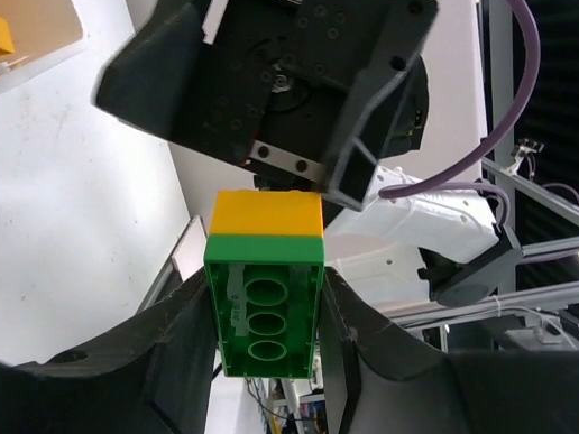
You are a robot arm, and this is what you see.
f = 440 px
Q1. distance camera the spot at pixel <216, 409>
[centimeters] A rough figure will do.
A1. It's 72 centimeters away.

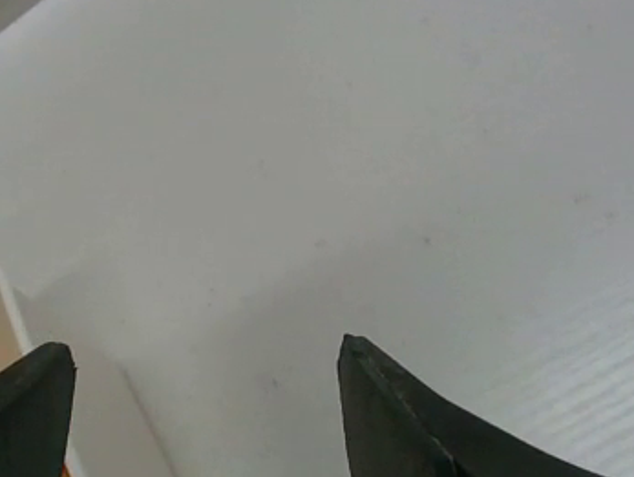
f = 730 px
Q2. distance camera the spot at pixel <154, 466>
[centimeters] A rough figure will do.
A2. It's 29 centimeters away.

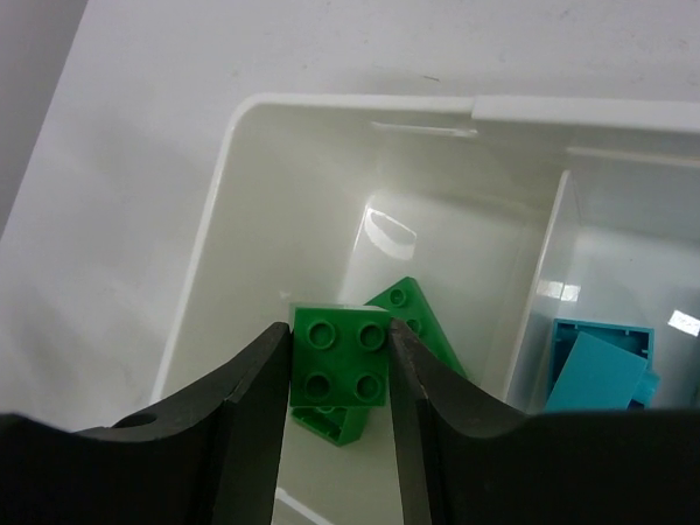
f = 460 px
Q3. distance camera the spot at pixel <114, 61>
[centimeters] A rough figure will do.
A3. It's 41 centimeters away.

